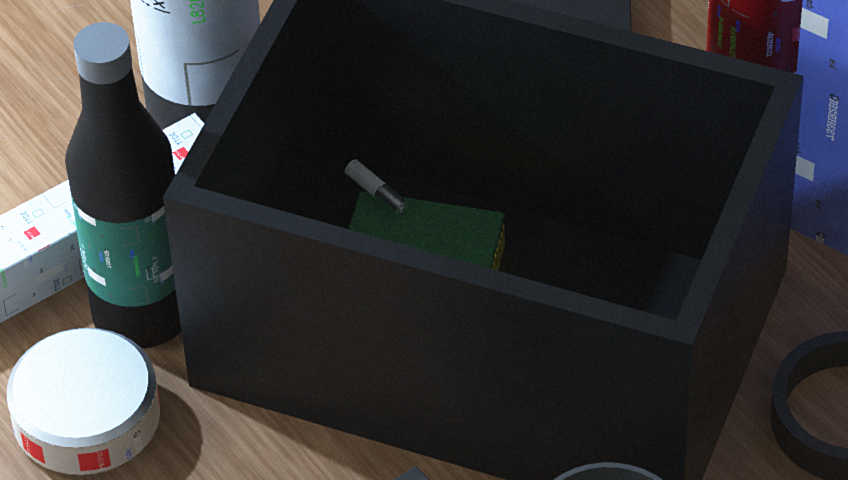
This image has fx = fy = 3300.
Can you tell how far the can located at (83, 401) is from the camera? 6.1 feet
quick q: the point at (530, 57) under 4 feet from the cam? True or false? False
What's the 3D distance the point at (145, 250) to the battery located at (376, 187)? 0.5 feet
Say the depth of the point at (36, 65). 6.8 feet
